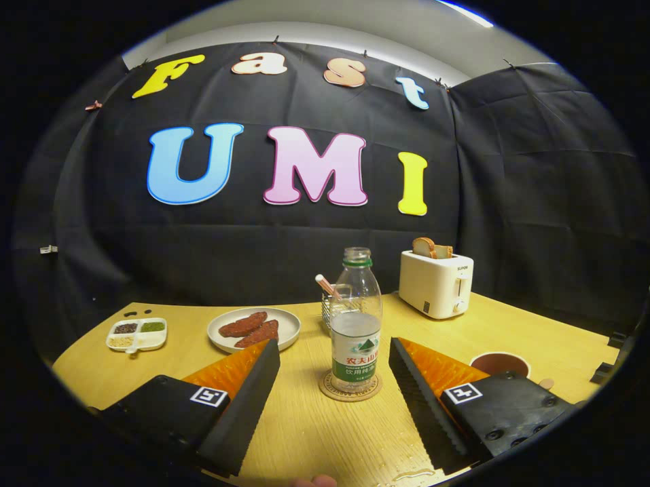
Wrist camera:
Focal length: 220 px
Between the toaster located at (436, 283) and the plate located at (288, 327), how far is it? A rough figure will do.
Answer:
344 mm
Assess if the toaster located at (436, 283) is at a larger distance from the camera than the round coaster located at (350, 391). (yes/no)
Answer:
yes
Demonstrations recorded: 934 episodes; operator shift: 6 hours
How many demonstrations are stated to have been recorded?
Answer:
934 episodes
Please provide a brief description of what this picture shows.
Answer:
A fisheye view shows a two-jawed gripper facing a wooden table with a bottle, a plate of food, a divided condiment tray and a toaster, in front of a black cloth bearing colourful letters.
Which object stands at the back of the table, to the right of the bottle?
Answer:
A white toaster
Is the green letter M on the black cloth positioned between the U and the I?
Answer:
The letter M is between the U and the I, but it is pinkish purple rather than green.
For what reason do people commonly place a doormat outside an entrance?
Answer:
A doormat allows people to wipe dirt and moisture from their shoes before entering.
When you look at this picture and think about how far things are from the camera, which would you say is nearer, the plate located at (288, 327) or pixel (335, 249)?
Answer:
the plate located at (288, 327)
